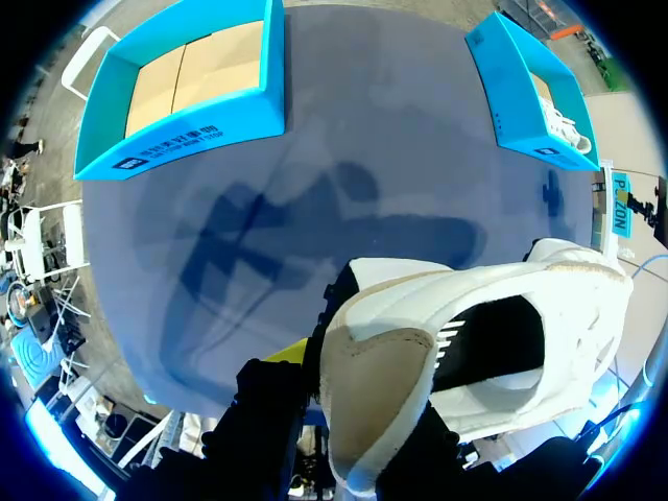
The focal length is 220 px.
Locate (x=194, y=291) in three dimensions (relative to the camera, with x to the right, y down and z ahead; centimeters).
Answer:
(-25.2, 6.6, 34.5)

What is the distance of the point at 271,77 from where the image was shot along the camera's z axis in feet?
0.586

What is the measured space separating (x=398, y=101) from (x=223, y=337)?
0.529 metres

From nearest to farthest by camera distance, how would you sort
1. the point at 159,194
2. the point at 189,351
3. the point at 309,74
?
the point at 309,74
the point at 159,194
the point at 189,351

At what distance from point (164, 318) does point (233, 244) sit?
0.820 feet

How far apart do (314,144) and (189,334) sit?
16.94 inches

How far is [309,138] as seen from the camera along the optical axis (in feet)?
0.985

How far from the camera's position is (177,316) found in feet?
1.166

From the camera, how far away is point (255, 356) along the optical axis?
383 millimetres

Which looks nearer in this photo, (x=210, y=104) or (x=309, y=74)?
(x=210, y=104)

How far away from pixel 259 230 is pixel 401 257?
232mm

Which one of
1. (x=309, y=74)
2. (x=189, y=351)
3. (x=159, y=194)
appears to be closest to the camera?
(x=309, y=74)

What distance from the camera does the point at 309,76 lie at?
0.894 feet

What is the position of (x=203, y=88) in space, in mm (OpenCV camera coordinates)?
(-229, -297, 255)

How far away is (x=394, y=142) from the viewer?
0.308 meters

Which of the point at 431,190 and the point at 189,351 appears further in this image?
the point at 189,351

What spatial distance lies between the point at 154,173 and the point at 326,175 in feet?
1.053

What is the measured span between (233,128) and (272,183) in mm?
106

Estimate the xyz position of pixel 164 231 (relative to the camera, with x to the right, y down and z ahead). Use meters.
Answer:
(-0.305, -0.045, 0.315)

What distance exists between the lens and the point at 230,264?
0.338 metres

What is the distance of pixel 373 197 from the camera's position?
0.327m

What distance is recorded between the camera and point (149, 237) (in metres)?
0.315
